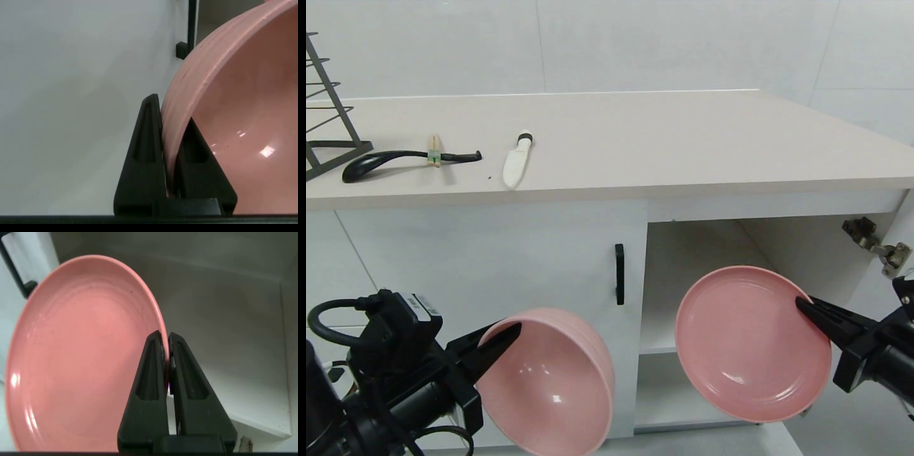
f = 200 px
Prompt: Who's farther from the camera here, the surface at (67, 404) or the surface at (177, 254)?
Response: The surface at (177, 254).

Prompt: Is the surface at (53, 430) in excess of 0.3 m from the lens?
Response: No.

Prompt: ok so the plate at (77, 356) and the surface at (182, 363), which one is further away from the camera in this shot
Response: The plate at (77, 356).

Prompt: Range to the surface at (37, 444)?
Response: Approximately 0.17 m.

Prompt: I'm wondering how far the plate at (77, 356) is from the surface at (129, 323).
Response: Approximately 0.06 m.

